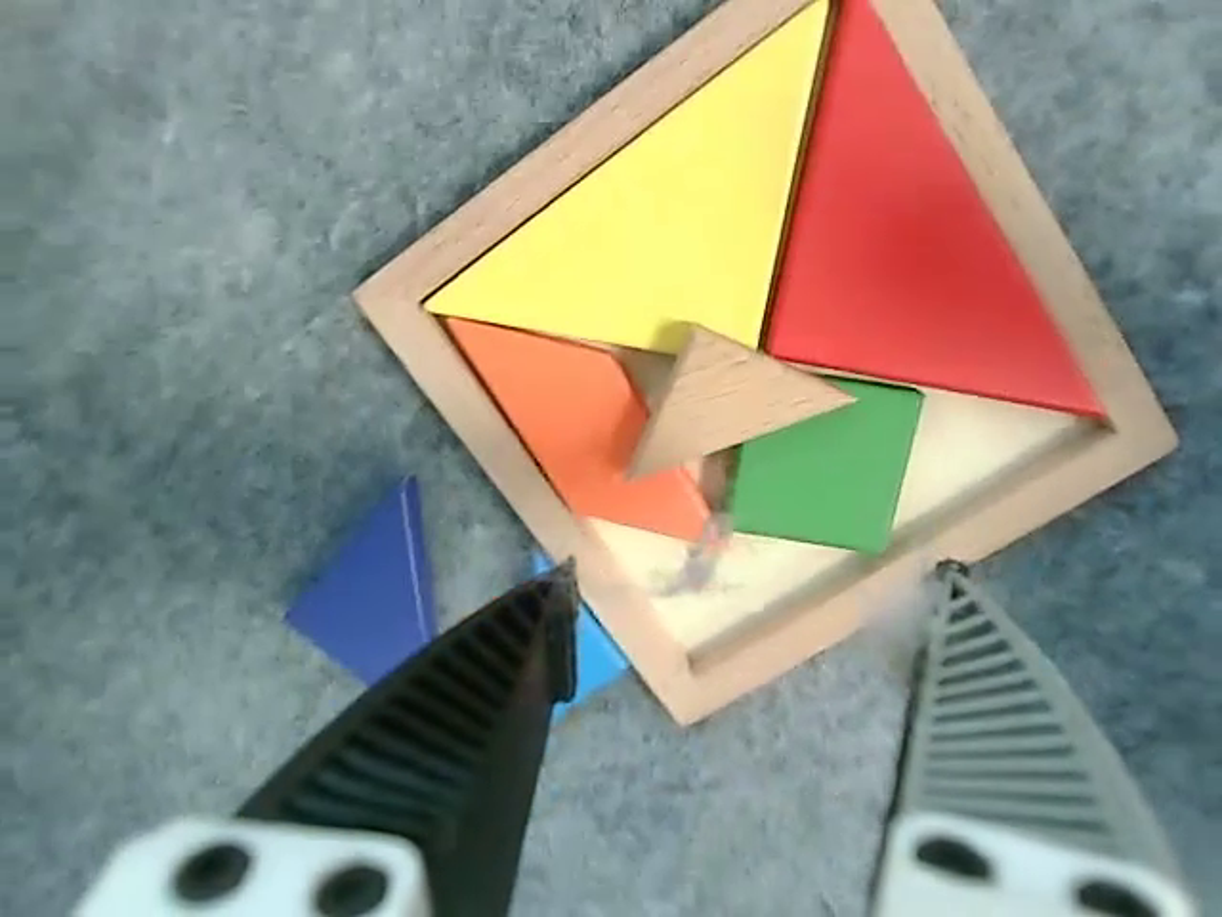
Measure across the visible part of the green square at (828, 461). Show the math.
Actual size: about 3.4 cm
Endpoints: (740, 446), (904, 474)
Size in pixels = sqrt((904 - 740)^2 + (474 - 446)^2) = 166 px
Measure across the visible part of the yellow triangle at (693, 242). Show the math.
Actual size: about 4.3 cm
Endpoints: (622, 150), (761, 330)
Size in pixels = sqrt((761 - 622)^2 + (330 - 150)^2) = 227 px
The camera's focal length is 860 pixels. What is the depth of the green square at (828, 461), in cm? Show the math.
Distance from the camera = focal length * actual size / size in pixels = 860 * 3.4 / 166 = 17.6 cm
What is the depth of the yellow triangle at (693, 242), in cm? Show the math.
Distance from the camera = focal length * actual size / size in pixels = 860 * 4.3 / 227 = 16.3 cm
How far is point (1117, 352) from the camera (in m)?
0.167
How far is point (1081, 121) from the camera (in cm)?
16.4
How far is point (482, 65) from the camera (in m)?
0.171
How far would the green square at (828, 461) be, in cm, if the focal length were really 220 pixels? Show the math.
Distance from the camera = focal length * actual size / size in pixels = 220 * 3.4 / 166 = 4.5 cm
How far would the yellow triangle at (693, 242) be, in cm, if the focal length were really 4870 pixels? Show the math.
Distance from the camera = focal length * actual size / size in pixels = 4870 * 4.3 / 227 = 92.3 cm
